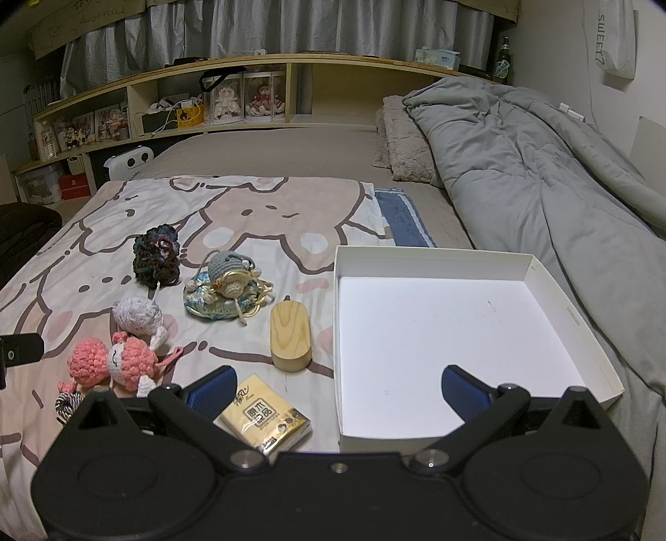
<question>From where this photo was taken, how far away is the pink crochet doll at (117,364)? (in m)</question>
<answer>~0.253 m</answer>
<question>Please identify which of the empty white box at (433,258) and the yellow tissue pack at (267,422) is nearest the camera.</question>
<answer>the yellow tissue pack</answer>
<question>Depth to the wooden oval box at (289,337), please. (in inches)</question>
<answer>~13.2 in</answer>
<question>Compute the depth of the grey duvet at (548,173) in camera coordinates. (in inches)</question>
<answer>~21.2 in</answer>
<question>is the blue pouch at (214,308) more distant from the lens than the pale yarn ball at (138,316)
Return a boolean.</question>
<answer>true</answer>
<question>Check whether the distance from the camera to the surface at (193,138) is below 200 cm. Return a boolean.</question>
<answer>true</answer>
